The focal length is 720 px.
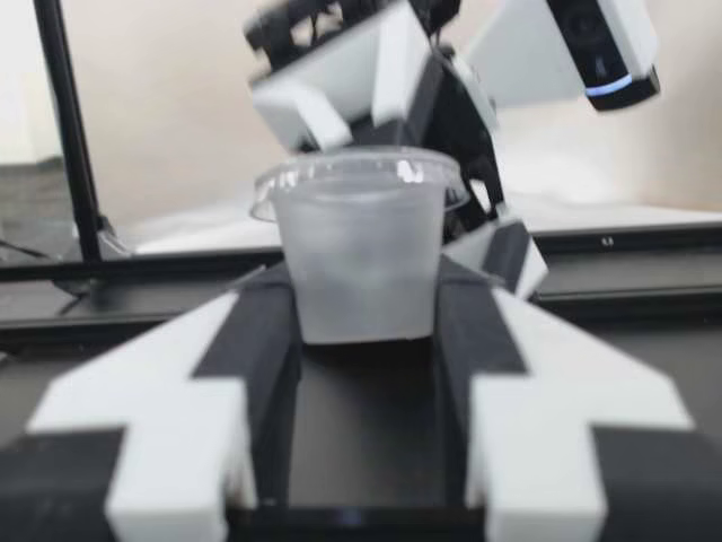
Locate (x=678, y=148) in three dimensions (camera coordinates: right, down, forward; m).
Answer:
(0.346, -0.143, 0.775)

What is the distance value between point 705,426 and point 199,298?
1.406ft

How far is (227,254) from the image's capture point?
28.53 inches

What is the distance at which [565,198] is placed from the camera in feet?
2.691

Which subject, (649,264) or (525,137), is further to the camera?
(525,137)

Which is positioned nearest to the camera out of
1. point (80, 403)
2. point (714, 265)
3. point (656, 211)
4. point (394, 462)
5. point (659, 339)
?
point (80, 403)

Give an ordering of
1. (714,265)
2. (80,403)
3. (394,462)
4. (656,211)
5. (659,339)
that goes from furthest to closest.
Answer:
1. (656,211)
2. (714,265)
3. (659,339)
4. (394,462)
5. (80,403)

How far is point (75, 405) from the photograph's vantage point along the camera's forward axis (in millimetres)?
67

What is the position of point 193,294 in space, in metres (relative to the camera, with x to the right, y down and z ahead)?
(-0.152, 0.012, 0.666)

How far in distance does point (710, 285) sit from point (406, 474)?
30.4 centimetres

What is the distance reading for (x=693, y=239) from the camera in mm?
665

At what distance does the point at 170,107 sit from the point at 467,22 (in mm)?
317

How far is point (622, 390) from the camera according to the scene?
0.069 m

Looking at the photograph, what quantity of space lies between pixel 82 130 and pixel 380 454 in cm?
48.5

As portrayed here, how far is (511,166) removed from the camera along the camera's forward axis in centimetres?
82.2

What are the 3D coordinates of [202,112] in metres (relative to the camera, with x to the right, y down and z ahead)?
(-0.164, -0.178, 0.758)

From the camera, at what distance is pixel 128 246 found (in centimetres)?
77.0

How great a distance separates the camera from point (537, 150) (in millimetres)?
808

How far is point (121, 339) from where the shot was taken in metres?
0.572

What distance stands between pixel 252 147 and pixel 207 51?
0.107 meters

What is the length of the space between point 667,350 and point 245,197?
18.65 inches

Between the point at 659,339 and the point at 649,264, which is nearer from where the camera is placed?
the point at 659,339

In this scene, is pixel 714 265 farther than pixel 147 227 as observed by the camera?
No
